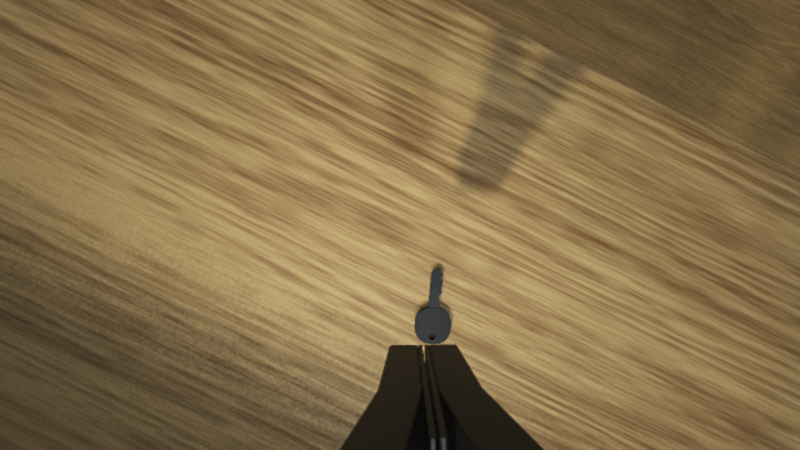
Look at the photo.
Q: How far laterally do the gripper fingers have to travel to be aligned with the key? Report lengths in cm. No need to be exact.
A: 1 centimeter to the right
Q: How far off is the surface at (639, 190) from the hand's fingertips? Report lengths in cm. No need to be exact.
A: 17 centimeters
Q: What horizontal-and-vertical displacement aligns the gripper with the surface at (716, 253)? Report lengths in cm. No need to be exact.
A: 18 centimeters to the right, 3 centimeters up
